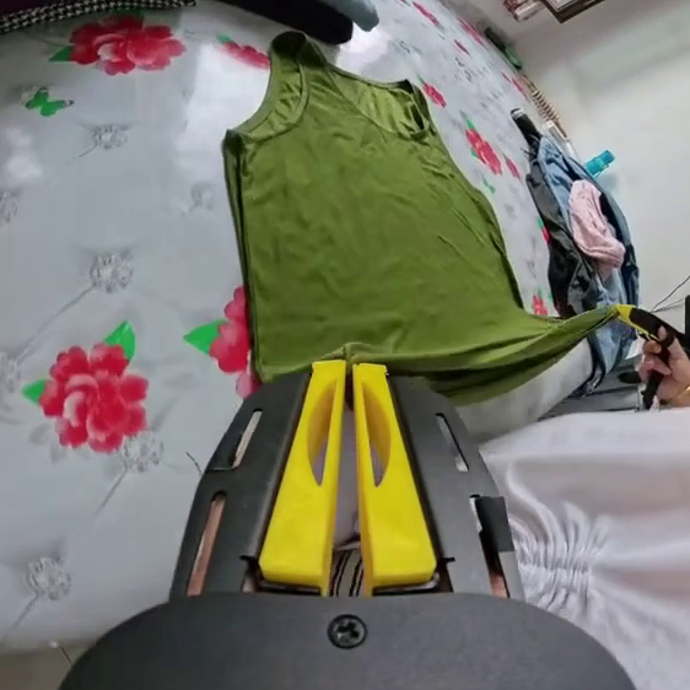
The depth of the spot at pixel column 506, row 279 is 555 mm.
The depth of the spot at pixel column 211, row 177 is 296 mm.
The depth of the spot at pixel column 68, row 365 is 199 mm.
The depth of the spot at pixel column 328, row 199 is 364 mm.
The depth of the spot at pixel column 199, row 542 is 62 mm.
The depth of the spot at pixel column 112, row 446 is 202 mm.
